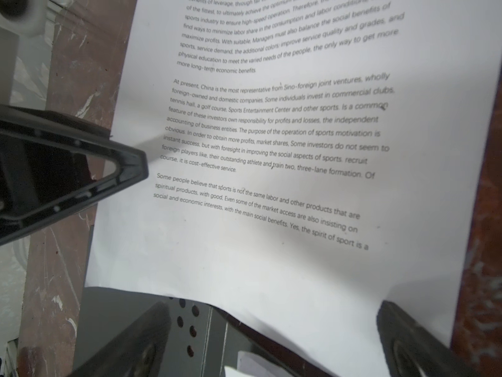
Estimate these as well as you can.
[INFO] forward gripper travel left to the files at (288, 130): 6.6 centimetres
[INFO] the files at (288, 130) left or right of hand: right
